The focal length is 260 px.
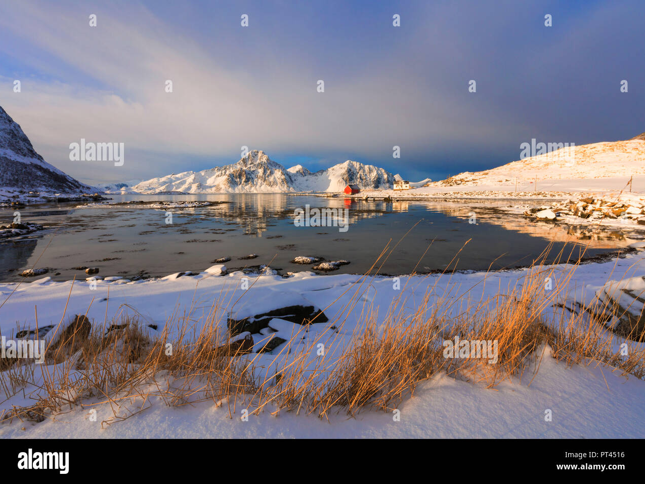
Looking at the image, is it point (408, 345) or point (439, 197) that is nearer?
point (408, 345)

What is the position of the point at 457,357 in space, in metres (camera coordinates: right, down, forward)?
(1.27, 1.09, 2.49)

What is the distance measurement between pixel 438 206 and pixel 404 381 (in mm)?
33207

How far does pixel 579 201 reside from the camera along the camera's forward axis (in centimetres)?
2001

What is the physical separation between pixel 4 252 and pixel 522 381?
51.9ft

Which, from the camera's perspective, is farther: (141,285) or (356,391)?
(141,285)

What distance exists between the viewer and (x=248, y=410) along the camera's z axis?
5.90 ft

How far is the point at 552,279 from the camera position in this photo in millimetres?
4964

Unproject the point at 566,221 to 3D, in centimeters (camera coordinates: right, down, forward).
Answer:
(1510, -127, 1633)

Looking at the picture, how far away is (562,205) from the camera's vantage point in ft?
76.1

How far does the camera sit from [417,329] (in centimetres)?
273

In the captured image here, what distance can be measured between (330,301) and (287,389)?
2916 mm

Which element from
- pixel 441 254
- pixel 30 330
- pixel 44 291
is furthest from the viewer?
pixel 441 254

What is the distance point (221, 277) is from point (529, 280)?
18.7 ft

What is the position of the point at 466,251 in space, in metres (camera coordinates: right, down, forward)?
(5.21, 0.34, 9.54)

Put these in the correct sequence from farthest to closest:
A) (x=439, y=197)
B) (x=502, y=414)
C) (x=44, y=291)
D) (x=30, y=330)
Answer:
(x=439, y=197) → (x=44, y=291) → (x=30, y=330) → (x=502, y=414)

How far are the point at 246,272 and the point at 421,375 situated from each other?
220 inches

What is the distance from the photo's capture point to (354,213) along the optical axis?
26.3m

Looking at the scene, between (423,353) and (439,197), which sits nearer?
(423,353)

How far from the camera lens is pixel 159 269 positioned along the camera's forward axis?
7749mm

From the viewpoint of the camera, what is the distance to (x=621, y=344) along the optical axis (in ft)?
8.77

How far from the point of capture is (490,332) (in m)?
2.71
